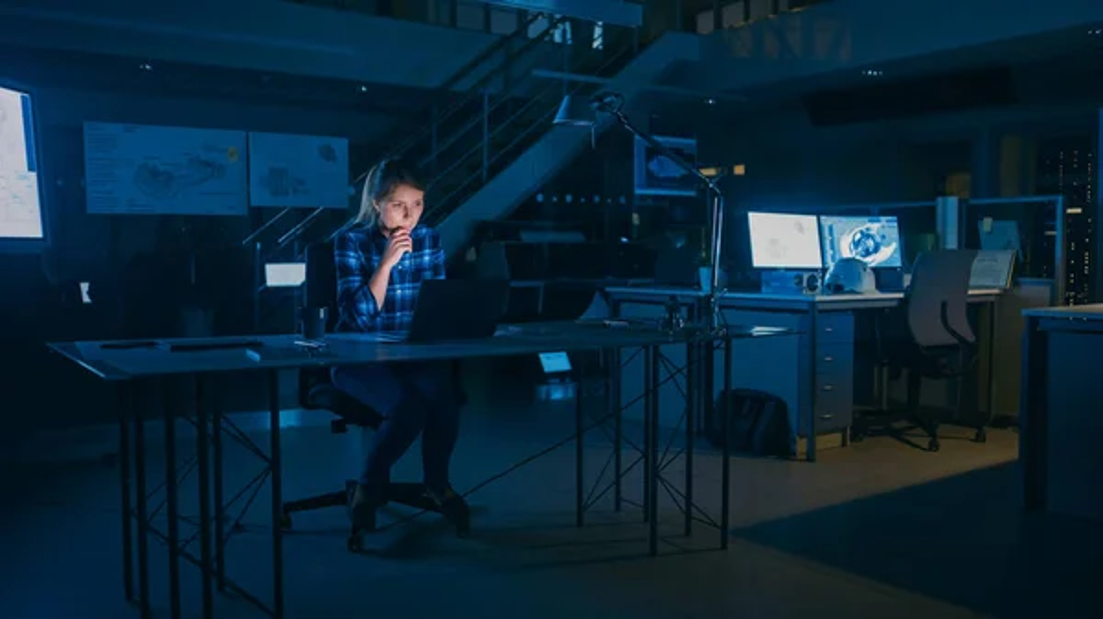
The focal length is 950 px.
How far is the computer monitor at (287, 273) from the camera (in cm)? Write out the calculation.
Opposite edges: (264, 275), (305, 274)
Real span ≈ 30.6 cm
Apparent span = √((305 - 264)² + (275 - 274)²) = 41 px
Depth = focal length · real span / apparent span = 950 · 30.6 / 41 = 709.0 cm
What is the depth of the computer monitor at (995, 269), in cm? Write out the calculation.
Opposite edges: (970, 269), (1013, 269)
Real span ≈ 24.7 cm
Apparent span = 1013 - 970 = 43 px
Depth = focal length · real span / apparent span = 950 · 24.7 / 43 = 545.7 cm
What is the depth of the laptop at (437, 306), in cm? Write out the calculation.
Opposite edges: (380, 334), (494, 332)
Real span ≈ 33.4 cm
Apparent span = √((494 - 380)² + (334 - 332)²) = 114 px
Depth = focal length · real span / apparent span = 950 · 33.4 / 114 = 278.3 cm
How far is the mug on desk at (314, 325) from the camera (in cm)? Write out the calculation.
Opposite edges: (314, 306), (313, 340)
Real span ≈ 10.0 cm
Apparent span = √((314 - 313)² + (340 - 306)²) = 34 px
Depth = focal length · real span / apparent span = 950 · 10.0 / 34 = 279.4 cm
